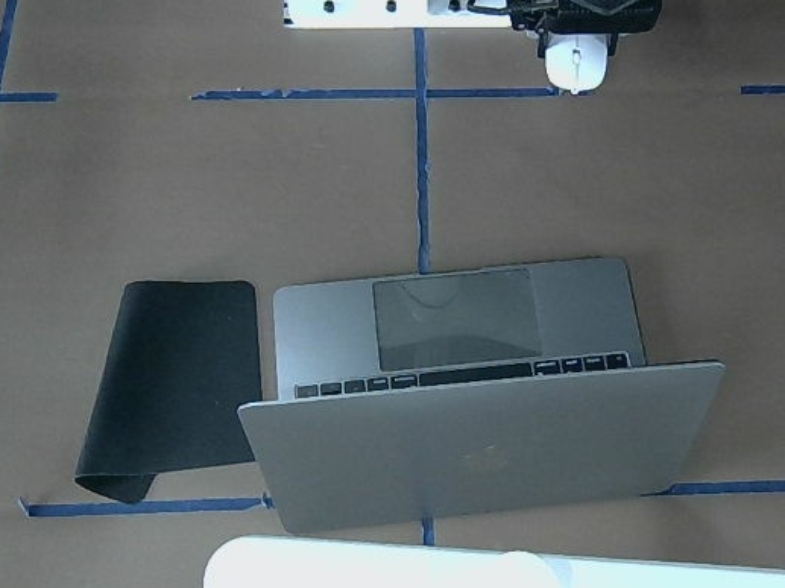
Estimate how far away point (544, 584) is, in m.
0.456
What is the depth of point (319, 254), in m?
0.922
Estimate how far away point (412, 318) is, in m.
0.888
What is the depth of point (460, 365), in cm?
87.6
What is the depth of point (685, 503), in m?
0.844
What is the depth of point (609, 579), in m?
0.468
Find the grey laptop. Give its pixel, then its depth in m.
(465, 397), 0.652 m
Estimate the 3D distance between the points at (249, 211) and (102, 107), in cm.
18.0
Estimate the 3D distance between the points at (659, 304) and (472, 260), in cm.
16.8
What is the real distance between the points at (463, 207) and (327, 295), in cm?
15.4
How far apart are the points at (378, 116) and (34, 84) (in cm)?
32.2
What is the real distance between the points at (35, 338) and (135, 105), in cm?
24.4
